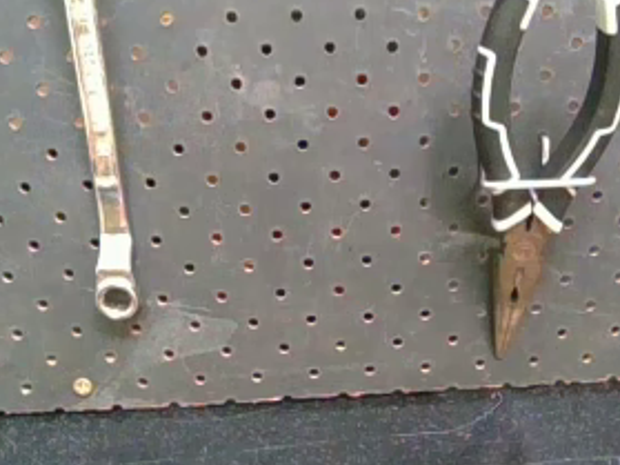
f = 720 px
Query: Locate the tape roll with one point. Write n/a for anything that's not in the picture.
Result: n/a
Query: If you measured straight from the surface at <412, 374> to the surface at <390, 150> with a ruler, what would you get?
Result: 10.5 cm
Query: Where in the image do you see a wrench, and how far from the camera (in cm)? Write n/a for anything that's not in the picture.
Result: <87, 83>, 29.3 cm
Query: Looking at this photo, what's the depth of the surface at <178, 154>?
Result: 30.9 cm
